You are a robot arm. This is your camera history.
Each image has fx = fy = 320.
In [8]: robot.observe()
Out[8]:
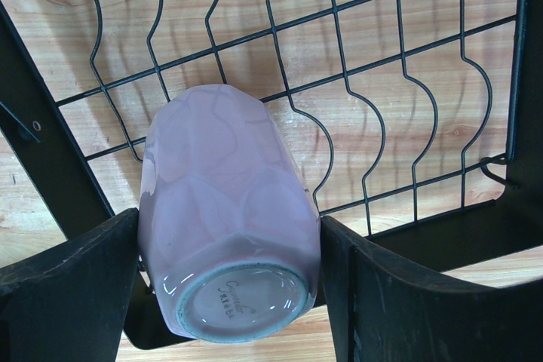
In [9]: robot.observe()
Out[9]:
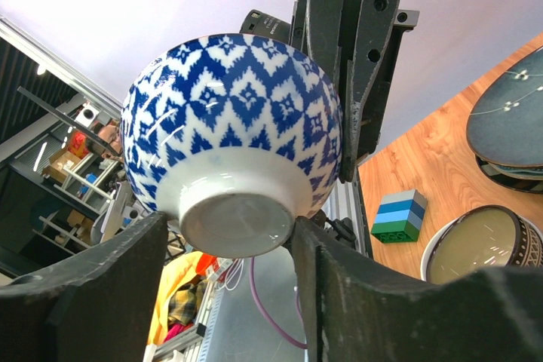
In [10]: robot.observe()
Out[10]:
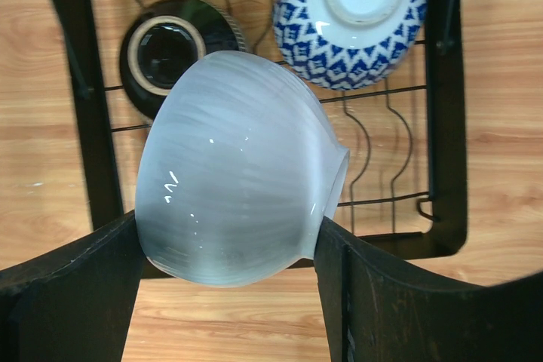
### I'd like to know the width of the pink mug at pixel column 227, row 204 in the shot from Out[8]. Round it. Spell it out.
seven centimetres

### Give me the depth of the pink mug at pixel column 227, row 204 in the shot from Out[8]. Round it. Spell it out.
eleven centimetres

